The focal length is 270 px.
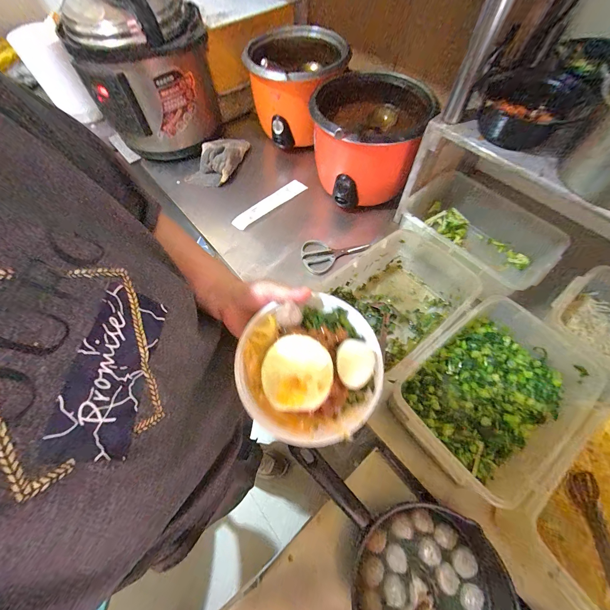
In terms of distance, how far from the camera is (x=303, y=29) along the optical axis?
2.397 ft

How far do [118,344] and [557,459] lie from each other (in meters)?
0.556

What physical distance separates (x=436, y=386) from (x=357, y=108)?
67.7cm

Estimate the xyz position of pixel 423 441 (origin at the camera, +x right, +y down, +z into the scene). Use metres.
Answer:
(0.173, 0.199, 0.398)

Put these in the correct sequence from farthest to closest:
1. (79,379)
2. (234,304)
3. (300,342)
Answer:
(234,304) → (300,342) → (79,379)

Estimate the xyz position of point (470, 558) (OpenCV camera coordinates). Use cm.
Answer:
(24.2, 37.2, 40.0)

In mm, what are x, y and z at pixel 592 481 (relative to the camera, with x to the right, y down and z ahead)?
(432, 266, 411)

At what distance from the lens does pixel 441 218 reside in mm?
677

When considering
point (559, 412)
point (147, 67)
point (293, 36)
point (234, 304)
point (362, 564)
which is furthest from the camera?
point (293, 36)

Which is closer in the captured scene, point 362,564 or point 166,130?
point 362,564

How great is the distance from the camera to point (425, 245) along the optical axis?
0.580m

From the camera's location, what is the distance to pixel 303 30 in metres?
0.730

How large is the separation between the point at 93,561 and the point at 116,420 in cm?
8.1

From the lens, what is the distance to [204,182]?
0.797 m

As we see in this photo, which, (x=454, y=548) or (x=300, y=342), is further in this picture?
(x=454, y=548)

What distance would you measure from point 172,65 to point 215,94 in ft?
0.769

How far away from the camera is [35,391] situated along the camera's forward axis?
6.37 inches

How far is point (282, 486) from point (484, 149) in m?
1.224

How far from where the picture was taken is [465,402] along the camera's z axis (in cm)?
48.8

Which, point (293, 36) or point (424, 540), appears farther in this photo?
point (293, 36)

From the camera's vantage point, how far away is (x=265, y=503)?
1.018 meters

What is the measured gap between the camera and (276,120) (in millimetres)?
749

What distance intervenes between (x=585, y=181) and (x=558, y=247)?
0.217 m
